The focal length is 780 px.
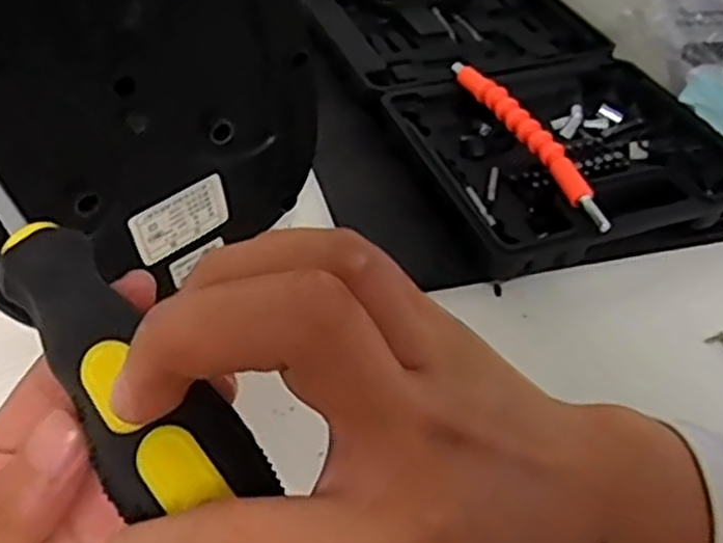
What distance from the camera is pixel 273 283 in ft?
0.46

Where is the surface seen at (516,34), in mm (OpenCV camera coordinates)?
(128, -196, 630)

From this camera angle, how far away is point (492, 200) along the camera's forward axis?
1.493 ft

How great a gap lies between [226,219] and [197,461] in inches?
10.31

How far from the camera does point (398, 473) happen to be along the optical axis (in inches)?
6.20

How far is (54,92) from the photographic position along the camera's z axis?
1.015 ft

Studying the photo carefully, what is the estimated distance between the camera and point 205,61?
33.9 cm

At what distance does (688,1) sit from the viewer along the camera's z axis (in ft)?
1.75

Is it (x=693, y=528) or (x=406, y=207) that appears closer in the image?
(x=693, y=528)

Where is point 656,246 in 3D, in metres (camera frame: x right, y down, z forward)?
(0.184, -0.016, 0.479)

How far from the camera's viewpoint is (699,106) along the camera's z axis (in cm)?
53.1

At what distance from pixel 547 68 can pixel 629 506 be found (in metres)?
0.43

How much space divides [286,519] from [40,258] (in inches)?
3.57

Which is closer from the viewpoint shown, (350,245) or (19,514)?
(350,245)

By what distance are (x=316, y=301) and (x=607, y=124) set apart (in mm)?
462

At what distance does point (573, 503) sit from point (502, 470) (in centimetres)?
2.6

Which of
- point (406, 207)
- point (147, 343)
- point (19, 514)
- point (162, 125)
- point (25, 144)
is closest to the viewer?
point (147, 343)

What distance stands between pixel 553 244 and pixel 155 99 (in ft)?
0.73

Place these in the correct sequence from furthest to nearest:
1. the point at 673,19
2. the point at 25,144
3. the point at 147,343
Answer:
the point at 673,19 > the point at 25,144 > the point at 147,343

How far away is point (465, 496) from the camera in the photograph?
0.553ft

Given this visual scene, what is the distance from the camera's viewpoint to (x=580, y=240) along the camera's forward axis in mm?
430

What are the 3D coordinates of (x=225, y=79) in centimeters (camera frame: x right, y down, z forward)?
(-6.2, -8.8, 35.3)
